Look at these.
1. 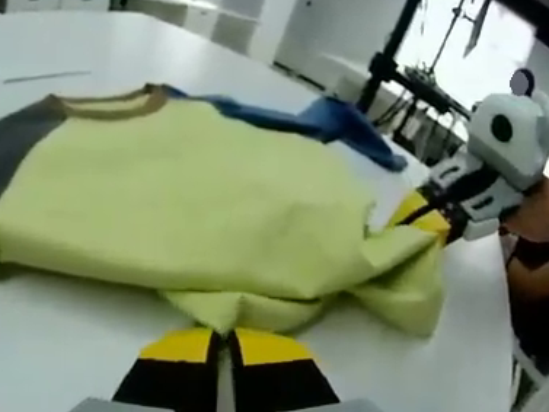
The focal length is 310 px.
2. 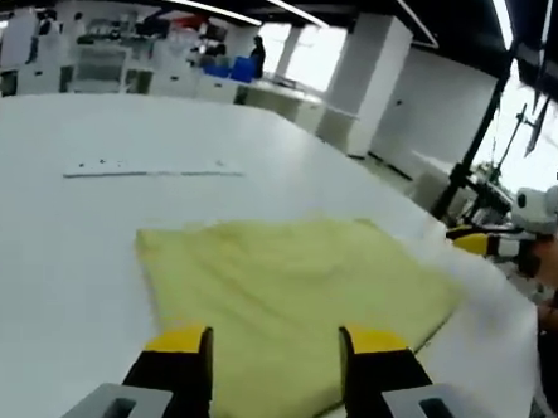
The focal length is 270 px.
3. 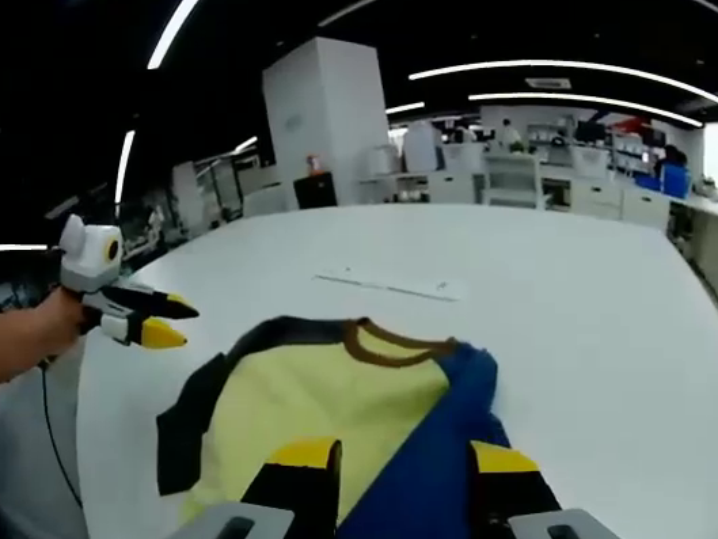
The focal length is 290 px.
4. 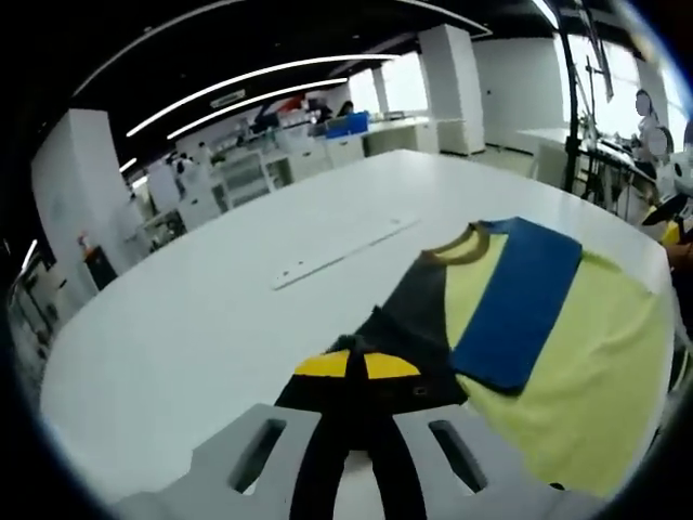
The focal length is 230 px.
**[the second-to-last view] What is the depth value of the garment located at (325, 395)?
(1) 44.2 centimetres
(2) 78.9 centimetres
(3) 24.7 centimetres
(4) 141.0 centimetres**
(3)

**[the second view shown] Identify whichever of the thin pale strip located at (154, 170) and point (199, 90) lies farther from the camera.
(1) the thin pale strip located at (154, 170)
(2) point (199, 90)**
(2)

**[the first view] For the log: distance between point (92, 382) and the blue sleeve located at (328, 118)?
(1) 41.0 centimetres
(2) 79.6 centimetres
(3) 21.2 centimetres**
(1)

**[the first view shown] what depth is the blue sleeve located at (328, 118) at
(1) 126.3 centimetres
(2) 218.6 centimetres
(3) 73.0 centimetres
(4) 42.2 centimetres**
(4)

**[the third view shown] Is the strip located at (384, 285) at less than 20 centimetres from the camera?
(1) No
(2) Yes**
(1)

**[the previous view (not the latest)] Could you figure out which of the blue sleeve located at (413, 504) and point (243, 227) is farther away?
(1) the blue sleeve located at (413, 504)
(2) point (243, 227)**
(2)

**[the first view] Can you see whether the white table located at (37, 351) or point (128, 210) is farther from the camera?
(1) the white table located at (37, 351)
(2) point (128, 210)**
(2)

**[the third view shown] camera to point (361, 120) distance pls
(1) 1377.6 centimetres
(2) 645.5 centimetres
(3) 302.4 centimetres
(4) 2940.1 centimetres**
(3)

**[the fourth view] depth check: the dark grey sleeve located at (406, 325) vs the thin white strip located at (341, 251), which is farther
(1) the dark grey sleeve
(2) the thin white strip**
(2)

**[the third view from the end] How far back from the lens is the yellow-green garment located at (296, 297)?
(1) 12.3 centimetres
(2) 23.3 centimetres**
(2)

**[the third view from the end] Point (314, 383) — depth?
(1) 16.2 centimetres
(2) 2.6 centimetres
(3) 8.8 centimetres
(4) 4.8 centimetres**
(1)

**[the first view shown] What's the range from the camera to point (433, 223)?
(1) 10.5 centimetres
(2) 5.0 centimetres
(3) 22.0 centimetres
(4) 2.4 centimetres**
(3)

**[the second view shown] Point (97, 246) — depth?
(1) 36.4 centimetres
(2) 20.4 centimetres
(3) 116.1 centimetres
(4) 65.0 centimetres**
(2)

